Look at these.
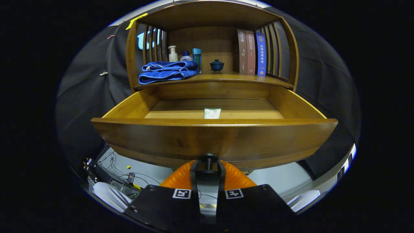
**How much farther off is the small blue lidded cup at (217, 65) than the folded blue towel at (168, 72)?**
Roughly 167 mm.

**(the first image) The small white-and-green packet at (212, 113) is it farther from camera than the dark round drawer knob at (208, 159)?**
Yes.

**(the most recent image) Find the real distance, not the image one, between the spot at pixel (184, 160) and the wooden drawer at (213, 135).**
Roughly 76 mm.

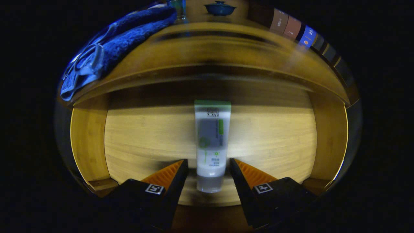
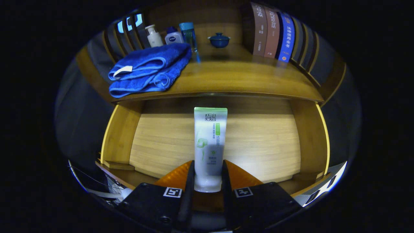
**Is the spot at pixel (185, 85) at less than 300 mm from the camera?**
Yes.

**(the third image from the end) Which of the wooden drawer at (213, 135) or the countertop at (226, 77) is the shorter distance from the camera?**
The wooden drawer.

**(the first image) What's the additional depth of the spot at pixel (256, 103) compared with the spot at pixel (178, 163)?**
Roughly 221 mm.

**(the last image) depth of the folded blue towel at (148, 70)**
Roughly 166 mm.

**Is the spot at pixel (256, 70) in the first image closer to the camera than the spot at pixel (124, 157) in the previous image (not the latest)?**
No.

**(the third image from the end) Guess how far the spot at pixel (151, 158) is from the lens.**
Roughly 155 mm.

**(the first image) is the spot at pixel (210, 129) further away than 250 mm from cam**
No.

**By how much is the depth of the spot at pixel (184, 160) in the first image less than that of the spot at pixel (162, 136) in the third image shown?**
239 mm.

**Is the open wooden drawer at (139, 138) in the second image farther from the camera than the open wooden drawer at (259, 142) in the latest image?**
No.

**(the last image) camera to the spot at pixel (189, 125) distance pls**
Roughly 403 mm.

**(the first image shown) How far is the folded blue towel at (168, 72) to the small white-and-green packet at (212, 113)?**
Roughly 193 mm.

